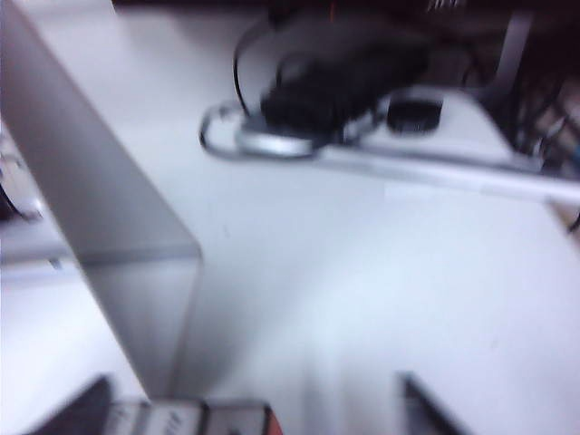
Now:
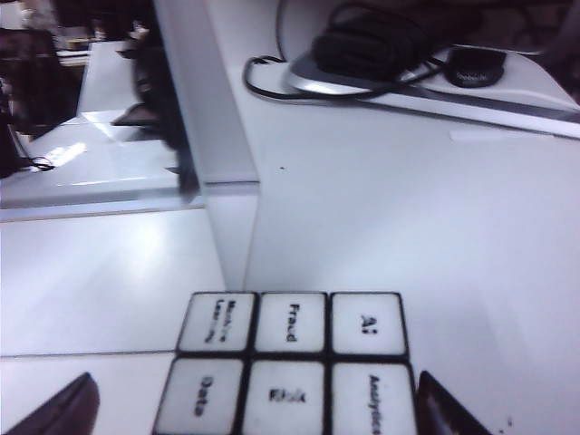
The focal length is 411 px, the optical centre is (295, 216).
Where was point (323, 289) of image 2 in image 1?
[248, 366]
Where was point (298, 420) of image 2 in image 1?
out of view
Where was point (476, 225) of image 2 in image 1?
[397, 290]
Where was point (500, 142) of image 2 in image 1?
[430, 198]
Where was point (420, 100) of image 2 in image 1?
[357, 156]
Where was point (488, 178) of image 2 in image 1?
[414, 238]
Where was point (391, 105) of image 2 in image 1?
[331, 161]
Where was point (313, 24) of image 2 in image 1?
[267, 72]
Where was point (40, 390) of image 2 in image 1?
out of view
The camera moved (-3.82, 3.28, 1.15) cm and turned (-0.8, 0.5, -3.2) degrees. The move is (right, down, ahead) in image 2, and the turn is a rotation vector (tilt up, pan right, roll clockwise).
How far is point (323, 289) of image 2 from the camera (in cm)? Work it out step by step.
Match in image 1: (248, 366)
Lens distortion: small
With the camera's turn undone = (248, 366) rotated by (0.8, -0.5, 3.2) degrees = (236, 357)
Disparity in x = 236 - 323 = -87 px
Pixels from centre = 236 - 295 = -59 px
Depth = (focal length * move right - pixels from centre * move ahead) / disparity = (411 * (-3.82) - (-59) * 1.15) / (-87) = (-1570.02 - (-67.85)) / (-87) = -1502.17 / (-87) = 17.3 cm
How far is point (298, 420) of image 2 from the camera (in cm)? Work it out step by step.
Match in image 1: out of view, so can't triangulate
Estimated depth: about 8.5 cm
